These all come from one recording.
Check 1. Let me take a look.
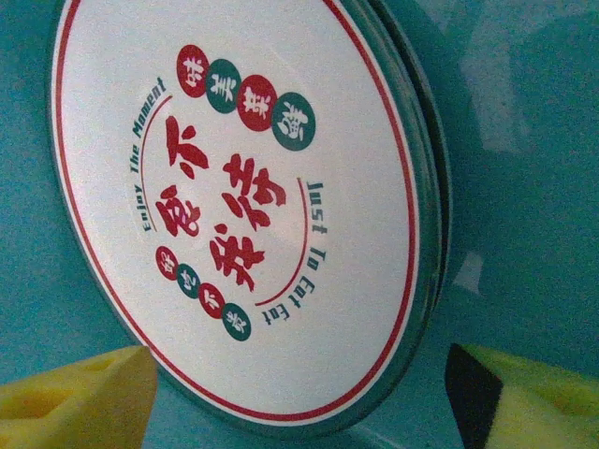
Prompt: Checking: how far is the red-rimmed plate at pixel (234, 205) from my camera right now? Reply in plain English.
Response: 13.1 centimetres.

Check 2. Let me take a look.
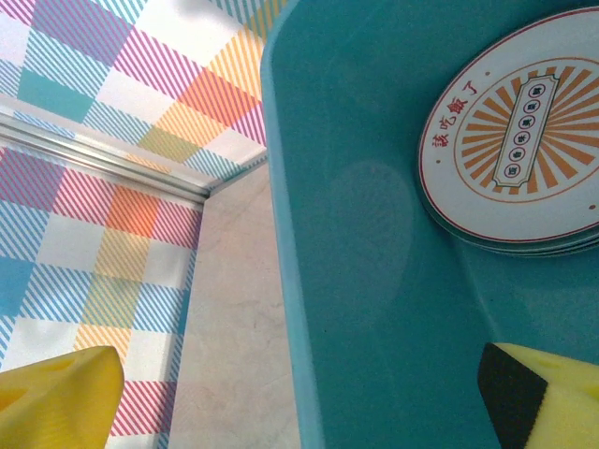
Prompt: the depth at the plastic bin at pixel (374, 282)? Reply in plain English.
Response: The depth is 21.1 centimetres.

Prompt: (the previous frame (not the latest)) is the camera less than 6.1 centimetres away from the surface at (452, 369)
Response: No.

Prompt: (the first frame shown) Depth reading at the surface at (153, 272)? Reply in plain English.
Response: 17.1 centimetres from the camera.

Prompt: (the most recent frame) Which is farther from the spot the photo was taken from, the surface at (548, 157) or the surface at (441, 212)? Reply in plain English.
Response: That's the surface at (441, 212).

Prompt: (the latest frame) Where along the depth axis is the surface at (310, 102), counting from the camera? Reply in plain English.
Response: It's roughly 26.5 centimetres from the lens.

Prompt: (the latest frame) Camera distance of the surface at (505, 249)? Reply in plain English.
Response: Estimated at 24.9 centimetres.

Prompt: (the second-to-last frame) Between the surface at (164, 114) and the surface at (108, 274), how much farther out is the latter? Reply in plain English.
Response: It's 4.5 centimetres deeper.

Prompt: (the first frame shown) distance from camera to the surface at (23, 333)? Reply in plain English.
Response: It's about 17.6 centimetres away.

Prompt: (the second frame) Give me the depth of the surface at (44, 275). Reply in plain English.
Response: That's 59.9 centimetres.

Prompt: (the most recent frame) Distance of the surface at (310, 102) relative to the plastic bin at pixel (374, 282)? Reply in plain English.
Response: The distance is about 13.7 centimetres.

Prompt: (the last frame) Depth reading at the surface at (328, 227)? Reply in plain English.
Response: It's 20.9 centimetres away.

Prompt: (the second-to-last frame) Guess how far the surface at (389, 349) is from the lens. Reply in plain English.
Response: It's roughly 10.7 centimetres from the lens.

